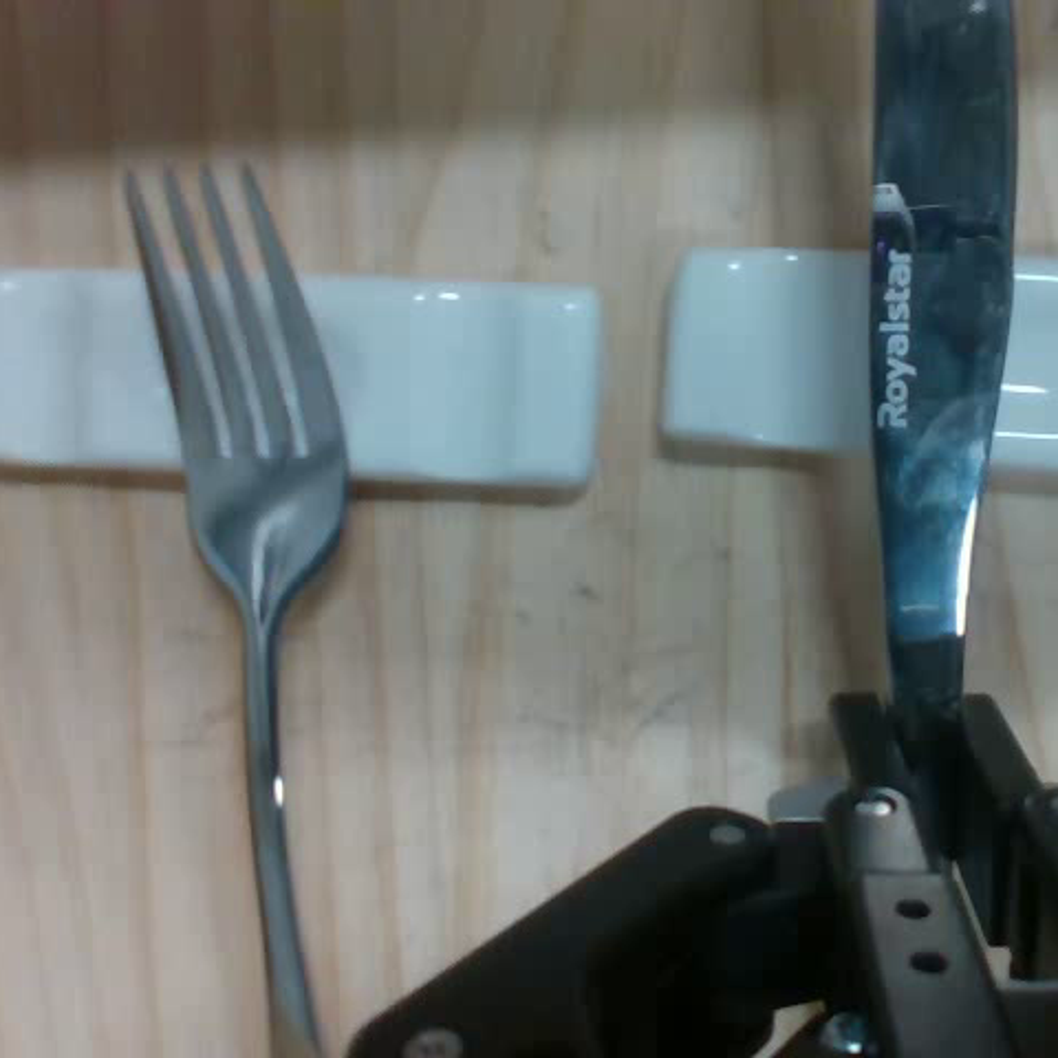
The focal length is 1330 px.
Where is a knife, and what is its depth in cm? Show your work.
Location: (944, 93)
Edge pixels: (874, 425), (993, 427)
Span in pixels = √((993 - 874)² + (427 - 425)²) = 119 px
Physical span ≈ 1.6 cm
Depth = focal length · physical span / span in pixels = 1330 · 1.6 / 119 = 17.9 cm
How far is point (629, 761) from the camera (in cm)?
23.5
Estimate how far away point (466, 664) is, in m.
0.237
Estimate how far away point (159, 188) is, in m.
0.239
